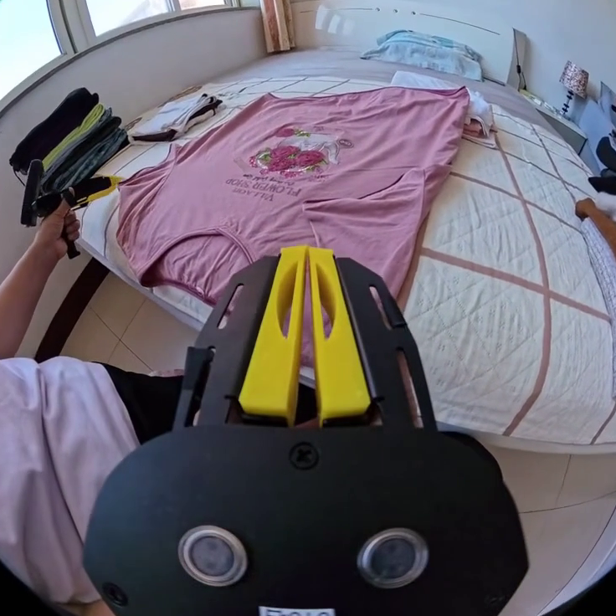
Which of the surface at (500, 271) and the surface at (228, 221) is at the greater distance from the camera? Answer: surface at (228, 221)
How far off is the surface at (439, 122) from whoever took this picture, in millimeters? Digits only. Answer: 358
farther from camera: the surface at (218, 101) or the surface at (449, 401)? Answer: surface at (218, 101)
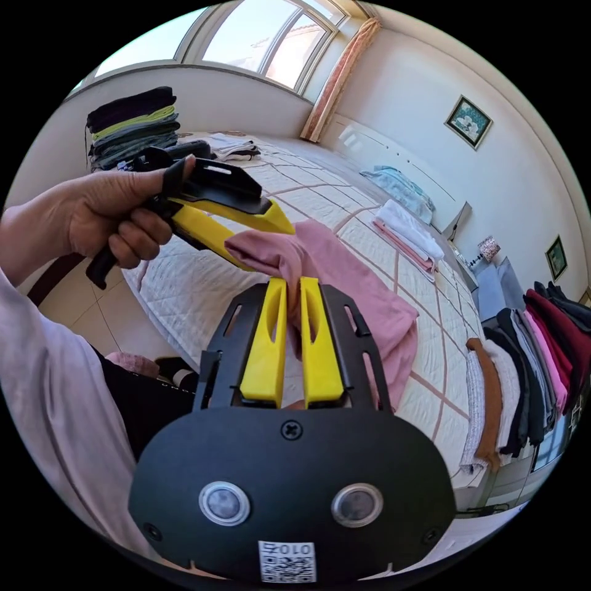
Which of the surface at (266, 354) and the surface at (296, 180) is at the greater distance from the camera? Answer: surface at (296, 180)
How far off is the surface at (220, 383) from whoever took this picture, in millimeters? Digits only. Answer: 61
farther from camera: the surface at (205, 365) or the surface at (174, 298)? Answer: surface at (174, 298)
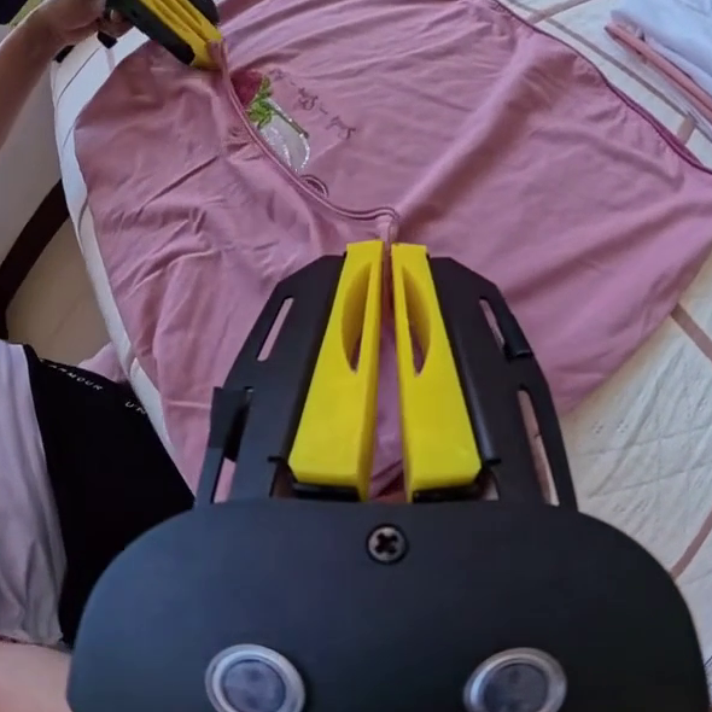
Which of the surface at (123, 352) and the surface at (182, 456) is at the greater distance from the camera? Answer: surface at (123, 352)
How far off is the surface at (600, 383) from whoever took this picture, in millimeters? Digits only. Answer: 177
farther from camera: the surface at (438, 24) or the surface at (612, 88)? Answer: surface at (438, 24)
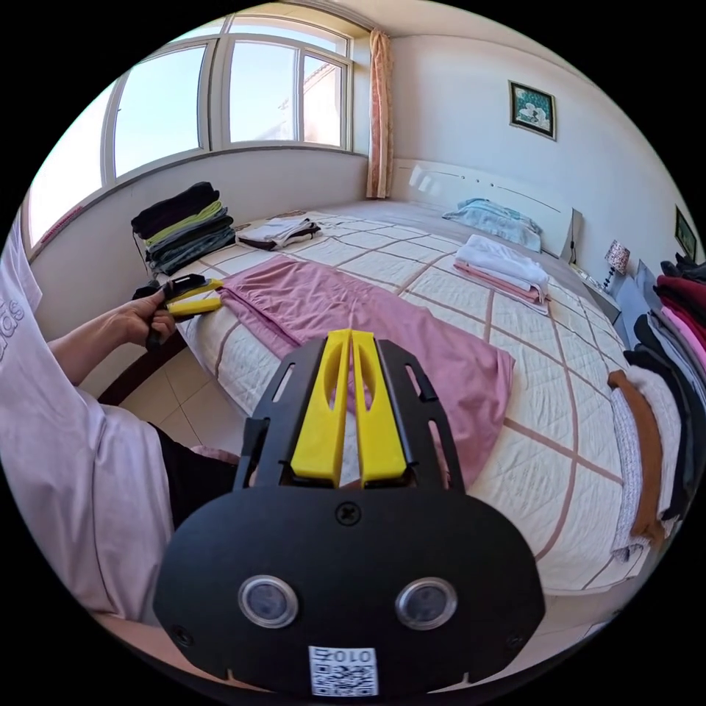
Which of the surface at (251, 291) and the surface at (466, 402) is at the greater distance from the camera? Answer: surface at (251, 291)
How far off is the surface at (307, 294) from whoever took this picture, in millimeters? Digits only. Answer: 399
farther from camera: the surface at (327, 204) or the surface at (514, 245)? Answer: surface at (327, 204)
